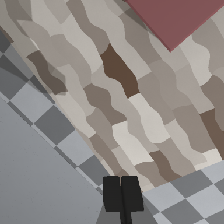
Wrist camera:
<question>Is the surface at (x=147, y=179) nearer the camera than the surface at (x=188, y=79), or is it the reverse? Use a full sentence.</question>
<answer>When the surface at (x=147, y=179) and the surface at (x=188, y=79) are compared by distance to the camera, the closer is the surface at (x=188, y=79).</answer>
<question>Can you measure the surface at (x=20, y=11) to the block seen at (x=174, y=17)? Use a full sentence.</question>
<answer>In the real scene, the surface at (x=20, y=11) and the block seen at (x=174, y=17) are separated by 13.1 centimetres, point to point.</answer>
<question>Nearer to camera: the surface at (x=212, y=220), or the block seen at (x=174, y=17)? Use a full sentence.</question>
<answer>When the surface at (x=212, y=220) and the block seen at (x=174, y=17) are compared by distance to the camera, the closer is the block seen at (x=174, y=17).</answer>
<question>What's the camera's distance to the surface at (x=162, y=168)? Use a full sentence.</question>
<answer>The distance from the camera to the surface at (x=162, y=168) is 23.5 centimetres.</answer>
<question>Can you tell how far the surface at (x=20, y=11) is from the camera? Use a full sentence.</question>
<answer>Relative to the camera, the surface at (x=20, y=11) sits at a depth of 19.5 centimetres.</answer>
<question>What's the camera's distance to the surface at (x=86, y=41)? Use a full sentence.</question>
<answer>Seen from the camera, the surface at (x=86, y=41) lies at a depth of 19.7 centimetres.</answer>
<question>How far away from the viewer does the surface at (x=183, y=98) sit? Use a full sentence.</question>
<answer>From the lens, the surface at (x=183, y=98) is about 20.5 centimetres away.</answer>
